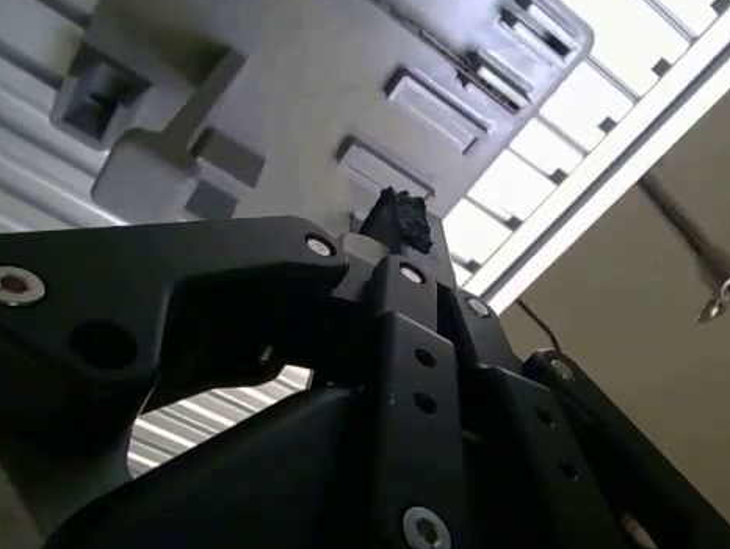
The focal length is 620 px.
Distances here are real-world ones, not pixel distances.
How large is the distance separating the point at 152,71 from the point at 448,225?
0.620 feet

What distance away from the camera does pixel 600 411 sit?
0.105 m

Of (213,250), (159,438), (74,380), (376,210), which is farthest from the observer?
(159,438)

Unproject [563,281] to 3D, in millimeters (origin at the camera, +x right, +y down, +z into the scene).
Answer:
(436, 15, 1348)

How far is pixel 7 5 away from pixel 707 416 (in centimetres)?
177.4

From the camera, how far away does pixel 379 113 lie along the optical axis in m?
0.334

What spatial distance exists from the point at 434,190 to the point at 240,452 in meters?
0.301

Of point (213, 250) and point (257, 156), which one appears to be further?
point (257, 156)

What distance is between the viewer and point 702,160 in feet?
3.864

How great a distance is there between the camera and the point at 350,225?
374 millimetres

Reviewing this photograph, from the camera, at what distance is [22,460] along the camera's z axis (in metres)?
0.066

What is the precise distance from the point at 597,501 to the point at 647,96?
0.313 metres

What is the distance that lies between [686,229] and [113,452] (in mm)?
598

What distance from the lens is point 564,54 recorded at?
29.3 cm

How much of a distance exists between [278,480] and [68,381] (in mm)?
25

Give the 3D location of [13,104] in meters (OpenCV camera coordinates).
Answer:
(-0.194, -0.094, 0.342)

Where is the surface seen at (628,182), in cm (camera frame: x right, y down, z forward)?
(15.7, -5.5, 36.1)

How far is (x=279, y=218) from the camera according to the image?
0.113m

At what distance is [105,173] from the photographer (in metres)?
0.208

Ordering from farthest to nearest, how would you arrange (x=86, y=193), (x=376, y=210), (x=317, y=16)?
1. (x=86, y=193)
2. (x=317, y=16)
3. (x=376, y=210)

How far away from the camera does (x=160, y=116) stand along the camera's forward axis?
339mm

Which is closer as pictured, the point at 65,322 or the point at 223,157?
the point at 65,322

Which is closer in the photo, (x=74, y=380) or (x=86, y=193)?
(x=74, y=380)
